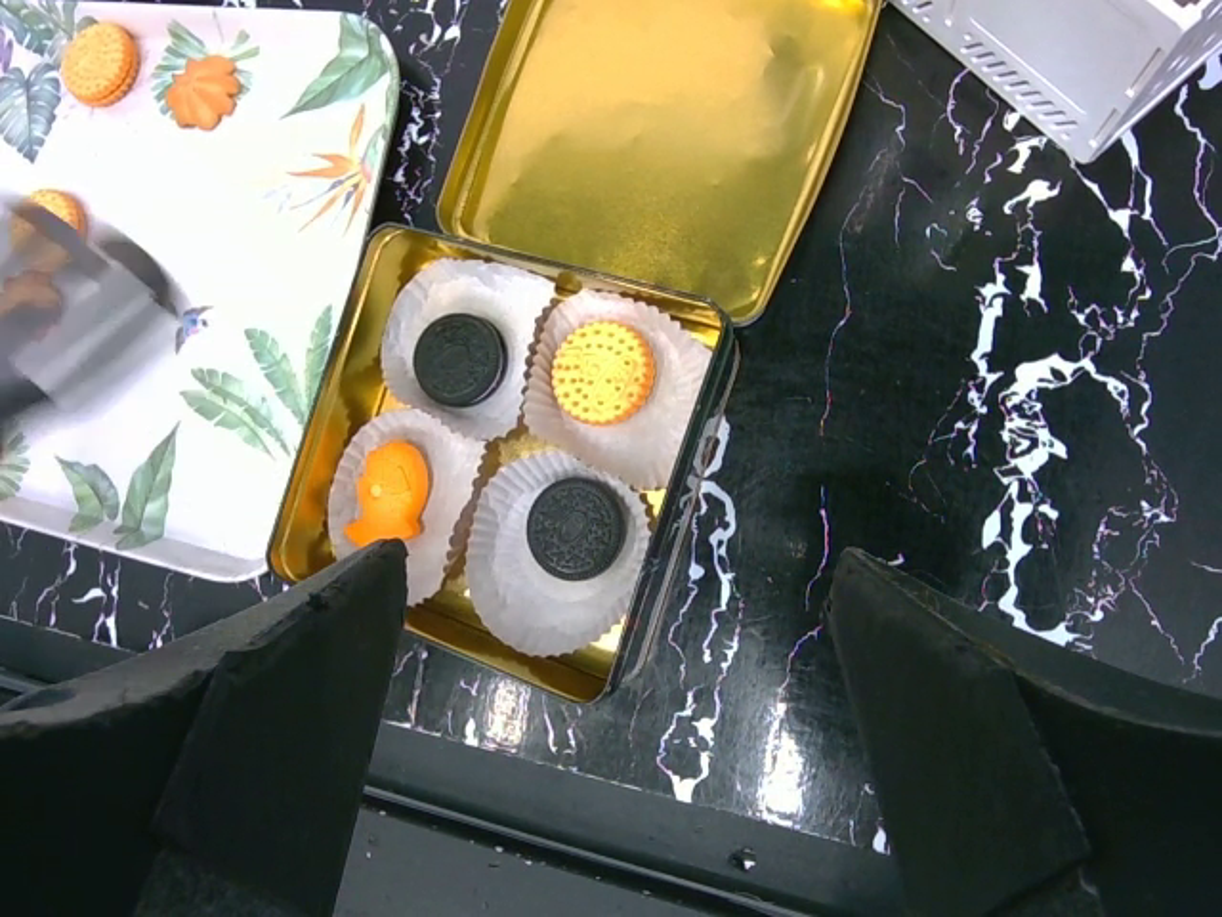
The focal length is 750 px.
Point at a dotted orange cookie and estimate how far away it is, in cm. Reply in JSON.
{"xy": [604, 371], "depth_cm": 33.8}
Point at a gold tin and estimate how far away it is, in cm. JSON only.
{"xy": [652, 142], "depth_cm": 35.8}
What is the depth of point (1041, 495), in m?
0.305
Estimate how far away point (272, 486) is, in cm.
39.4
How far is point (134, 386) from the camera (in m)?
0.419
